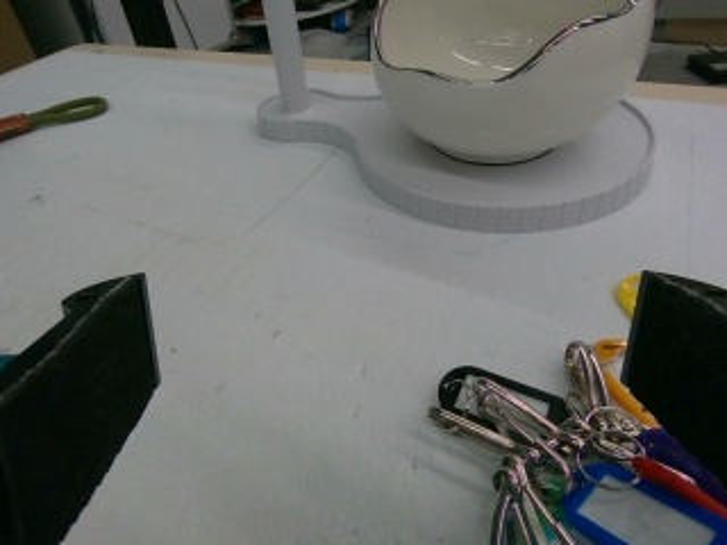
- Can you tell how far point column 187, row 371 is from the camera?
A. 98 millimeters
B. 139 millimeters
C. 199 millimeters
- C.
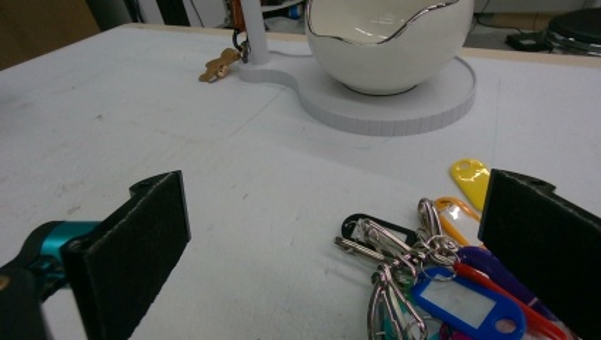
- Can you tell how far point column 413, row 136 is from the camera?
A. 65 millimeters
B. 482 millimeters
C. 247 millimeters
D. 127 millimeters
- C.
